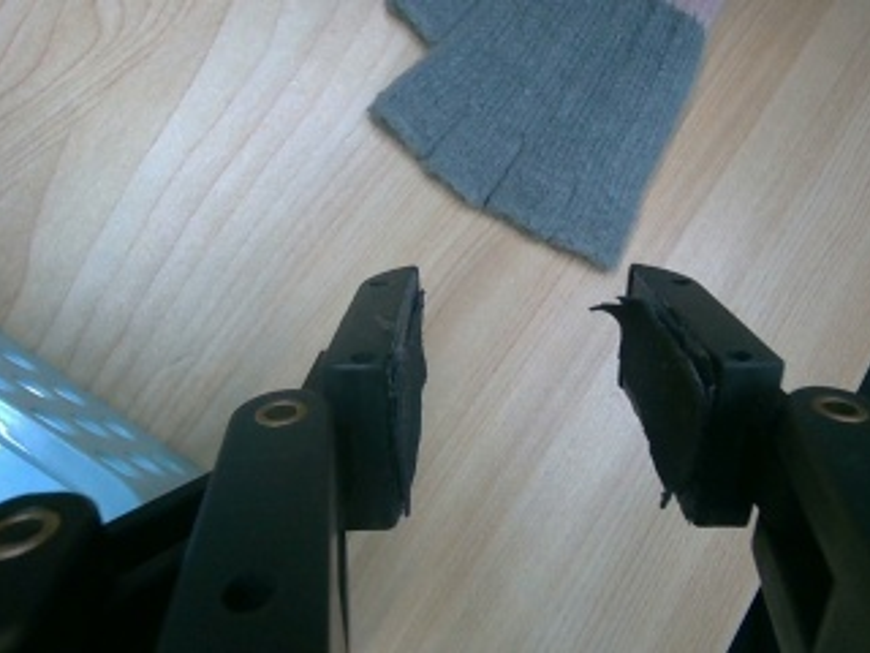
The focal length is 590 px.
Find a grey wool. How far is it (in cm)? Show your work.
Position in the image: (534, 110)
Opposite edges: (434, 49), (664, 146)
Span in the image = sqrt((664 - 434)^2 + (146 - 49)^2) = 250 px
Real span ≈ 8.8 cm
Depth = focal length * real span / span in the image = 590 * 8.8 / 250 = 20.8 cm
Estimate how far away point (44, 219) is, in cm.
17.3
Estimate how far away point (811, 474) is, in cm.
6.5
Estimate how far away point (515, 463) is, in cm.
18.4
